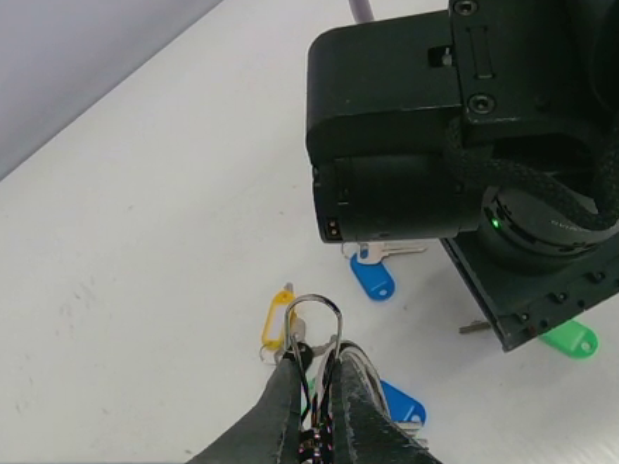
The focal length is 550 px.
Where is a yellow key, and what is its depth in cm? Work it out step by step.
Pixel: (272, 338)
Edge pixels: (269, 349), (286, 284)
Size in the image = √((286 − 269)² + (349 − 284)²) = 67 px
Real size ≈ 5.5 cm
Distance = focal length × real size / size in the image = 550 × 5.5 / 67 = 45.1 cm
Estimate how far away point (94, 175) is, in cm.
58.3
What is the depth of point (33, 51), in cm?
58.8
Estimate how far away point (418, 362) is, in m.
0.38
